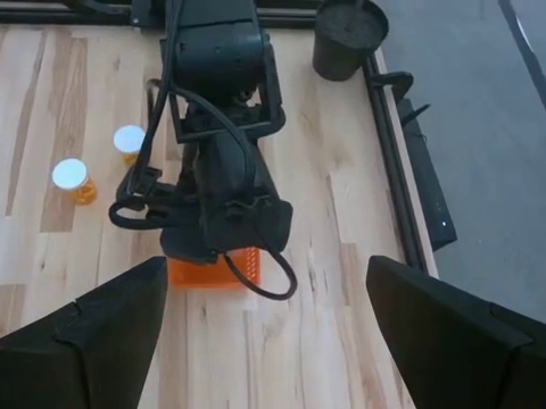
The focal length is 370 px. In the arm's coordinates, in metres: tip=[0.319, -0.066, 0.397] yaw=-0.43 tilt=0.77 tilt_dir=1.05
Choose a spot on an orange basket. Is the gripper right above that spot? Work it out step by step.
Orange basket: at (190, 276)
Going straight down, the gripper lands at: (213, 343)
Offset right in the image ≈ -0.034 m
Offset up in the image ≈ 0.089 m
Image right, in the arm's axes = (cos(yaw), sin(yaw)) = (cos(-0.43), sin(-0.43)) = (0.909, -0.417)
Image up, in the arm's axes = (-sin(yaw), cos(yaw)) = (0.417, 0.909)
Move = offset right × image right + offset up × image up = -0.034 × (0.909, -0.417) + 0.089 × (0.417, 0.909) = (0.006, 0.095) m
Target = tip + move = (0.319, -0.066) + (0.006, 0.095) = (0.325, 0.029) m
Length of the move = √(0.006² + 0.095²) = 0.095 m
Lined up (within 0.02 m)? 0.095 ≥ 0.02, so no
